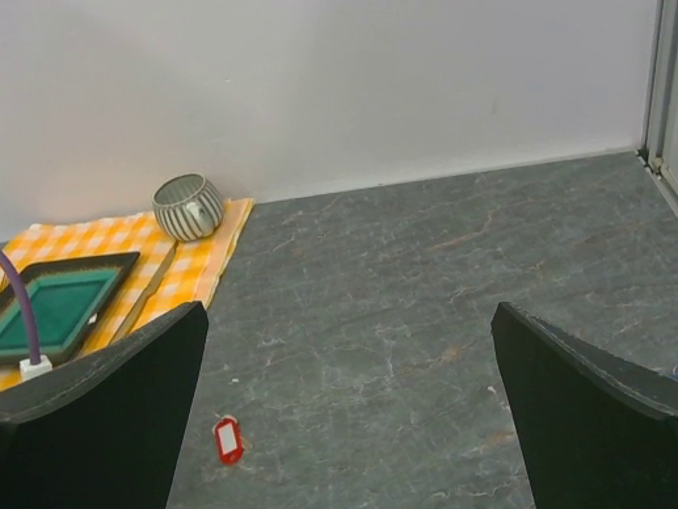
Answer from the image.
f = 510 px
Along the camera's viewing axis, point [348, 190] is 800 mm out.
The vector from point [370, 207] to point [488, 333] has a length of 290 mm.
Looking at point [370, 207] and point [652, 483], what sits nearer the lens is point [652, 483].
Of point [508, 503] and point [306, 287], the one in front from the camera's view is point [508, 503].
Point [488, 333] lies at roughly 518 mm from the camera.
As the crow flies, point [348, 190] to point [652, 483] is 741 mm.
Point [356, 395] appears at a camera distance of 501 mm.
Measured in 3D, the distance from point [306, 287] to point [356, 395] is 181 mm.
